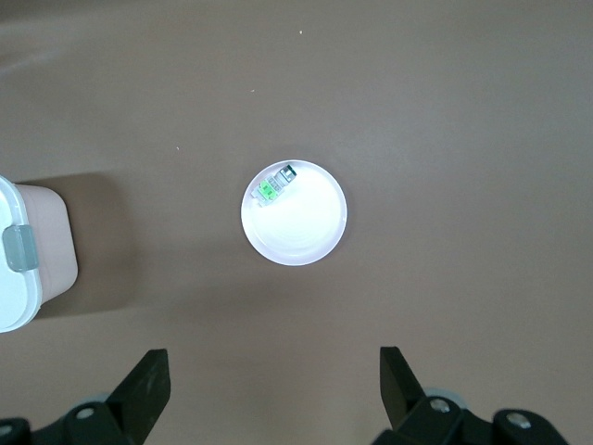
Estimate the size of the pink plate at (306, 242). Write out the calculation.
Real size ≈ 18.5 cm
Edges: (294, 159), (294, 265)
Apparent size = 265 - 159 = 106 px
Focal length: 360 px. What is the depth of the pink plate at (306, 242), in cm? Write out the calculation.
Depth = focal length × real size / apparent size = 360 × 18.5 / 106 = 62.8 cm
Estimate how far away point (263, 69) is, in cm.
62.0
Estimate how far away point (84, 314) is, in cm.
67.4
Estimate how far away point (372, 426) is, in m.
0.679
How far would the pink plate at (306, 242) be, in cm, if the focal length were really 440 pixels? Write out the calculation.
Depth = focal length × real size / apparent size = 440 × 18.5 / 106 = 76.8 cm
